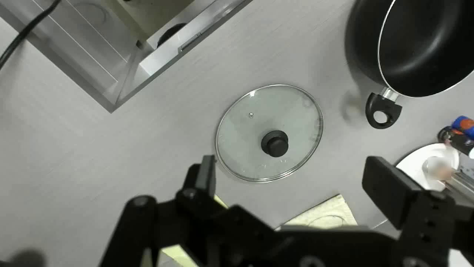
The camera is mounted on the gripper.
The lid near (270, 125) — how wide is it in reality in millimeters? A rough figure will do.
Approx. 249 mm
Estimate the distance between the camera and the pot near (412, 35). Use millimeters. A rough figure will do.
Approx. 552 mm
Quick one: depth of the lid near (270, 125) in millimeters? A rough figure will do.
Approx. 597 mm
